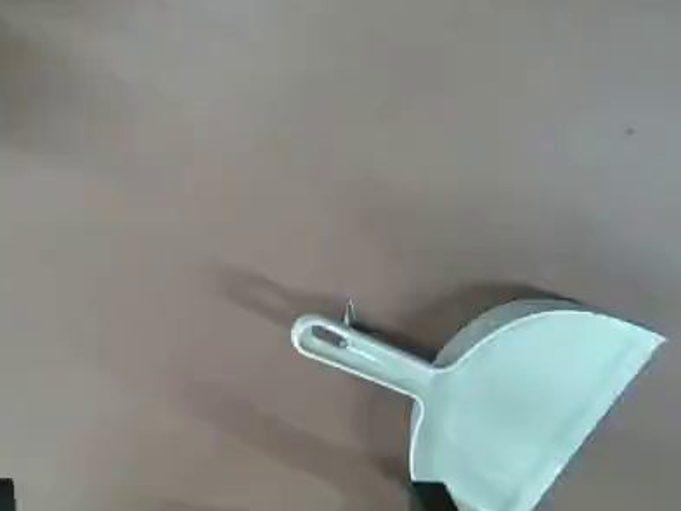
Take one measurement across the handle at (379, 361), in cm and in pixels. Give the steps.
Physical size: about 11.8 cm
Opposite edges: (294, 328), (428, 380)
Size in the image = sqrt((428 - 294)^2 + (380 - 328)^2) = 144 px
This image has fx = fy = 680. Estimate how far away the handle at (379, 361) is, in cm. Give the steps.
Distance from the camera = focal length * physical size / size in the image = 680 * 11.8 / 144 = 55.7 cm
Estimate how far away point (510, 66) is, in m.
0.51
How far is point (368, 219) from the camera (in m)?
0.55
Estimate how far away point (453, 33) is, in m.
0.51
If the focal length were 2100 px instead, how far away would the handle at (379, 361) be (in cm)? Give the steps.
Distance from the camera = focal length * physical size / size in the image = 2100 * 11.8 / 144 = 172.1 cm
